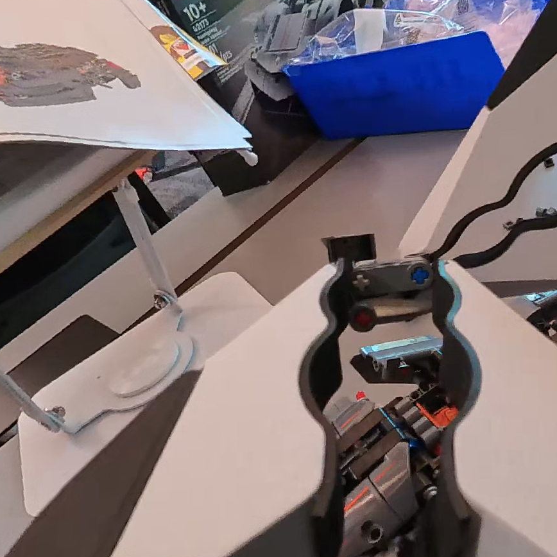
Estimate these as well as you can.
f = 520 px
The distance between the camera and pixel (15, 218) comes out to 34.3 centimeters.
In this image, the depth of pixel (244, 449) is roughly 7.9 centimeters.
The distance from the camera to pixel (348, 264) is 13.2 centimeters.
Pixel (40, 173) is at a depth of 35.5 centimeters.
